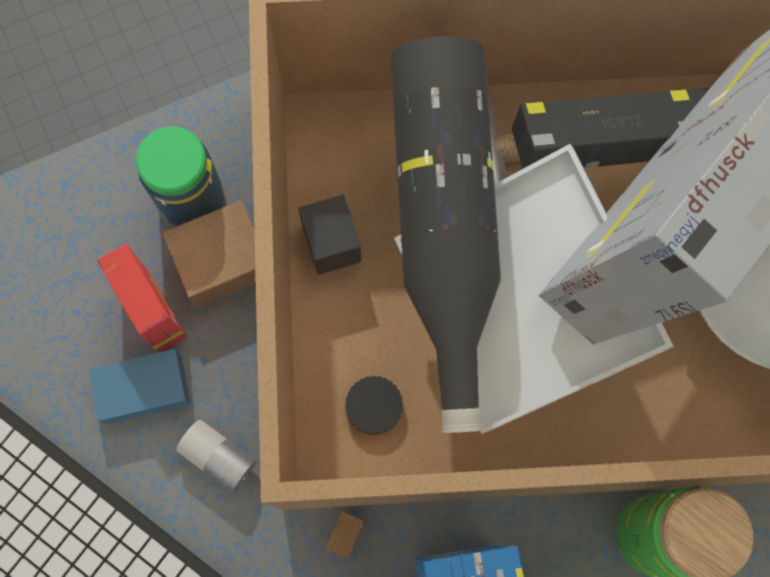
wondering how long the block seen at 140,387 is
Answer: 7.9 centimetres
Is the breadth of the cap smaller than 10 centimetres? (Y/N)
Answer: Y
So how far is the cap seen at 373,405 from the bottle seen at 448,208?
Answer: 20.8 centimetres
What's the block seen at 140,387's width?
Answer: 5.0 centimetres
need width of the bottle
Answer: 7.4 centimetres
